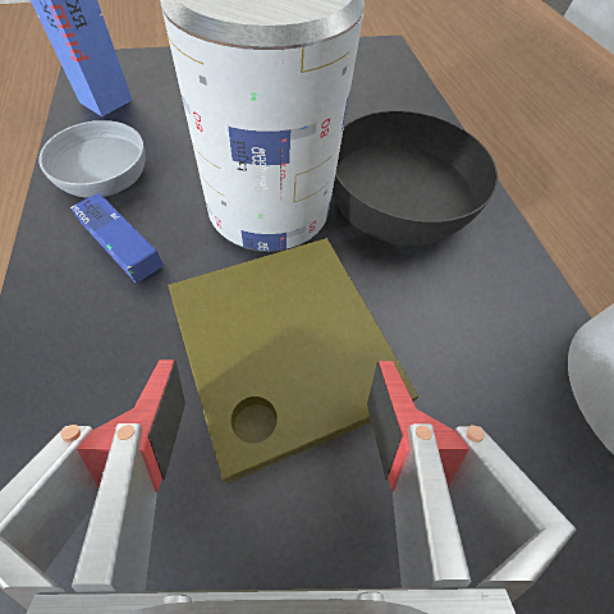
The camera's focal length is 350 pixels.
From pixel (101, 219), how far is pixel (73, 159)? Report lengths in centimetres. 7 centimetres.
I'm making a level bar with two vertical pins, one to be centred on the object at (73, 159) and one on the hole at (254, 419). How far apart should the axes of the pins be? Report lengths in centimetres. 20 centimetres.
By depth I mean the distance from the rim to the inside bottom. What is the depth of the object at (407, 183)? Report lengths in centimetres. 2 centimetres.
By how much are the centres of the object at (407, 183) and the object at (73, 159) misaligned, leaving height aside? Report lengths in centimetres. 20 centimetres.
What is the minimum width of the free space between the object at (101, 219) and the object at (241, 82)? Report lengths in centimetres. 4 centimetres.
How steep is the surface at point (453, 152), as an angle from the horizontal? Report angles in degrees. 76°.
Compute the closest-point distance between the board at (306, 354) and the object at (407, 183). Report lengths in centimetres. 3 centimetres.
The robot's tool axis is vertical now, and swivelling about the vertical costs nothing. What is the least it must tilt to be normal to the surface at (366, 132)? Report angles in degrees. 80°.
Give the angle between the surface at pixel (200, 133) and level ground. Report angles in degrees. 89°.
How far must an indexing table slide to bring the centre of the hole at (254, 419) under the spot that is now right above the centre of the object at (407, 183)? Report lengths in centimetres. 17 centimetres.
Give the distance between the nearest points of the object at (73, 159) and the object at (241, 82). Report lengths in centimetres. 5 centimetres.
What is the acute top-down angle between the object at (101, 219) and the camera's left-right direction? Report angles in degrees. 44°.
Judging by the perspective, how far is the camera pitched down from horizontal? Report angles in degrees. 60°.
